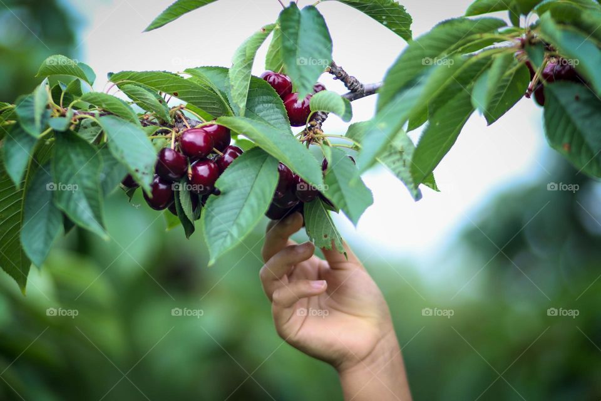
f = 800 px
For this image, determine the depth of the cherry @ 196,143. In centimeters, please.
Somewhere near 57.3 cm.
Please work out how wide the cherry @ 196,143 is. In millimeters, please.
I'd say 24 mm.
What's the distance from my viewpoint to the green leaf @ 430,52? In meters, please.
It's about 0.519 m away.
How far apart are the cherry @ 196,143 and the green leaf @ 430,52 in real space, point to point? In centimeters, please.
I get 17.7 cm.
